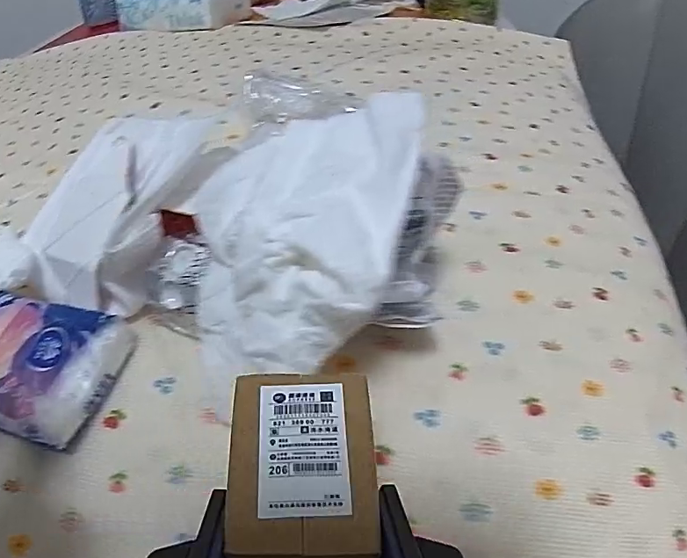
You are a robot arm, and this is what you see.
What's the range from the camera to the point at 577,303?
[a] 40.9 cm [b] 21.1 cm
b
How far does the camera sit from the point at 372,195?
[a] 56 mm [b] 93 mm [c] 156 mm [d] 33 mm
c
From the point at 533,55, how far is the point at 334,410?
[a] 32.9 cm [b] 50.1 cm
b
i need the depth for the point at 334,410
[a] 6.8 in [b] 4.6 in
b
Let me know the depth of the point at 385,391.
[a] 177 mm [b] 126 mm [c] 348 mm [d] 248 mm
a
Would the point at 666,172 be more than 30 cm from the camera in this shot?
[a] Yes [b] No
a
